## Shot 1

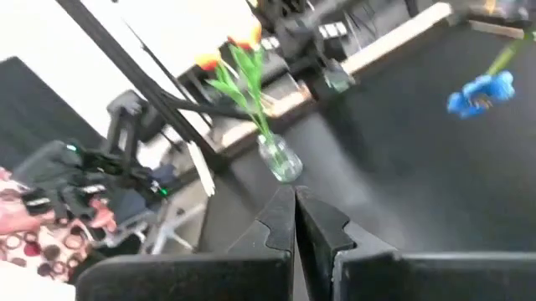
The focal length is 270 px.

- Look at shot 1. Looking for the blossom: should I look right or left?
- Right.
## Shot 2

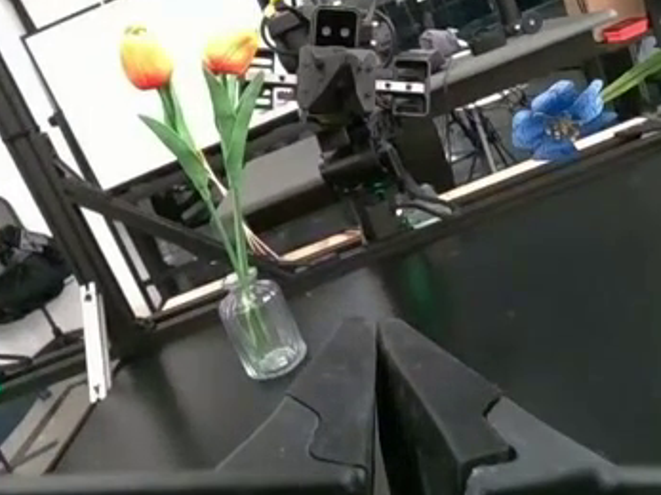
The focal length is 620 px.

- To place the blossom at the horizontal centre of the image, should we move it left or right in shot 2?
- Left.
